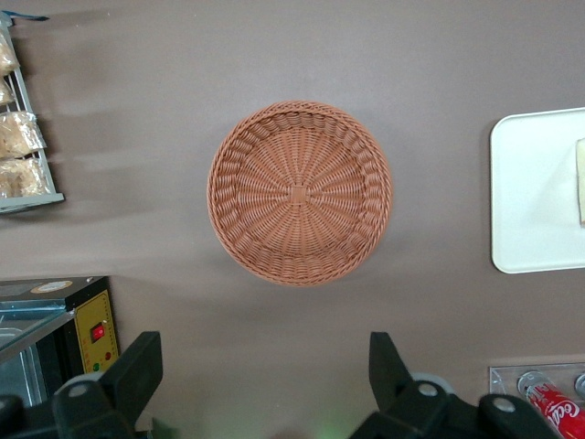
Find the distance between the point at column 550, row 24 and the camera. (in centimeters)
55.1 centimeters
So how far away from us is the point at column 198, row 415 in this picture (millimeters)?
695 millimeters
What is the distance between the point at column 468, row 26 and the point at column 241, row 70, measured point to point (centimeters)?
36.9 centimeters
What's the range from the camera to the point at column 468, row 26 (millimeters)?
558 millimeters
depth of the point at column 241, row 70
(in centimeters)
58.8 centimeters
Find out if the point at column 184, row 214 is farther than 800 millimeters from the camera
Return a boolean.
false
